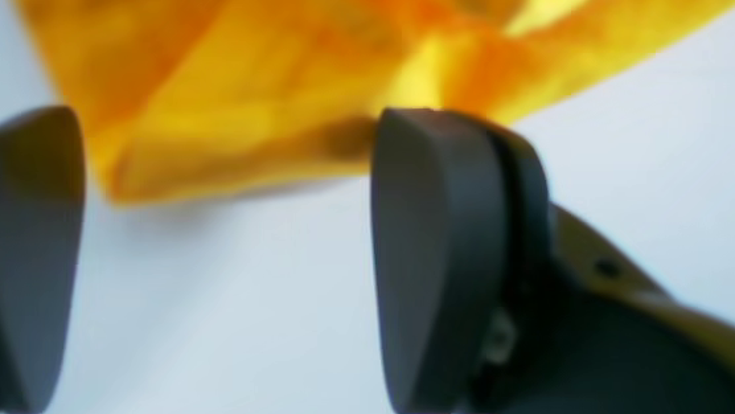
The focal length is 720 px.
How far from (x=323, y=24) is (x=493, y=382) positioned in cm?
6.8

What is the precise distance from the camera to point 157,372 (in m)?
0.140

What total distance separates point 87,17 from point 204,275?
5.3 cm

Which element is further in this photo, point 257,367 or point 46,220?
point 257,367

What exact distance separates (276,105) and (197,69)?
0.015m

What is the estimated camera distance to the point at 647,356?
74mm

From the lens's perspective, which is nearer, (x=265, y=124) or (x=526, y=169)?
(x=526, y=169)

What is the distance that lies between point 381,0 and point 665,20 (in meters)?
0.056

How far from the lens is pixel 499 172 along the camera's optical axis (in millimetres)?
86

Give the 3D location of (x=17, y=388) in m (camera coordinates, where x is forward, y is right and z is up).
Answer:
(0.086, -0.045, -0.023)

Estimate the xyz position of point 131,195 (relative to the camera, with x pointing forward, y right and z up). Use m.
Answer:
(0.126, -0.043, 0.002)

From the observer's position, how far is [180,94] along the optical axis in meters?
0.121

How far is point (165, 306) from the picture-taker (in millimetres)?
137

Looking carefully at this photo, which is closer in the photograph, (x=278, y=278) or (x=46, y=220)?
(x=46, y=220)

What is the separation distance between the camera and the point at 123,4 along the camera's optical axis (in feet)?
0.400

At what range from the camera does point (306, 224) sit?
0.462 feet

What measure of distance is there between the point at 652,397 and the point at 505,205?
2.4 cm

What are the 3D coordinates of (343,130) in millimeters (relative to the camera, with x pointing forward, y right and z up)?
(126, -5, 13)

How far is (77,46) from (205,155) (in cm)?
3.0

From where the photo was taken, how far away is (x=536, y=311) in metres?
0.087

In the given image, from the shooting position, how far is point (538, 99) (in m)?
0.145
